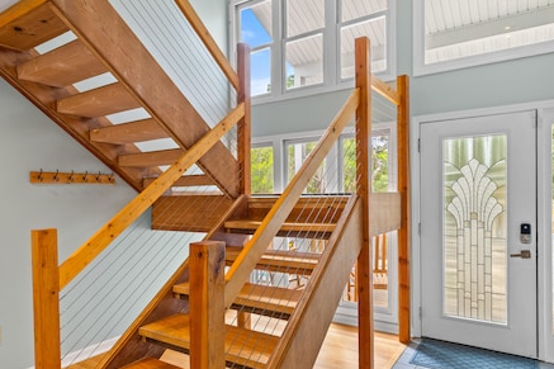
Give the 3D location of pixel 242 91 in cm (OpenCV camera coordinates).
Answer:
(-27, -72, 307)

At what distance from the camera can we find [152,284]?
3844 mm

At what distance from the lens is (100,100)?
258 cm

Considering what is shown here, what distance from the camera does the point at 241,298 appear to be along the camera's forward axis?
2.14 meters

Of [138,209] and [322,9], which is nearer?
[138,209]

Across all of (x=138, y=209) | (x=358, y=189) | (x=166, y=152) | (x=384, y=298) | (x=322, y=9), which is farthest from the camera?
(x=322, y=9)

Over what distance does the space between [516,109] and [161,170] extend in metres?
3.13

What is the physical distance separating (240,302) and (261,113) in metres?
2.83

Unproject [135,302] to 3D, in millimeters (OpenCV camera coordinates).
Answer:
(-1360, 1139, 3653)

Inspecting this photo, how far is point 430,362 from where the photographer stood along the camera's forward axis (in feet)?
9.73

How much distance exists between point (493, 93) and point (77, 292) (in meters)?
3.82

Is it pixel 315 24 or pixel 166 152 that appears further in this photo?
pixel 315 24

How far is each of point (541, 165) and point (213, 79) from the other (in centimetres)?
345

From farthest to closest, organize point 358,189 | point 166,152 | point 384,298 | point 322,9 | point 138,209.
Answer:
point 322,9 → point 384,298 → point 166,152 → point 358,189 → point 138,209

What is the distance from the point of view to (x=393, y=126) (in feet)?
12.1

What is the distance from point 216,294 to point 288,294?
1074 mm

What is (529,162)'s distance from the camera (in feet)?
9.86

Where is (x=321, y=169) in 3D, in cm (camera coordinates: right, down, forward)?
(51, -17, 436)

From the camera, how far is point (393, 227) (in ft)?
10.2

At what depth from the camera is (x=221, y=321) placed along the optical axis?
46.6 inches

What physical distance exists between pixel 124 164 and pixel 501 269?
332 centimetres

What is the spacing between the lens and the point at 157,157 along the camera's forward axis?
301 centimetres

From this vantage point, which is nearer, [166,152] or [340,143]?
[166,152]
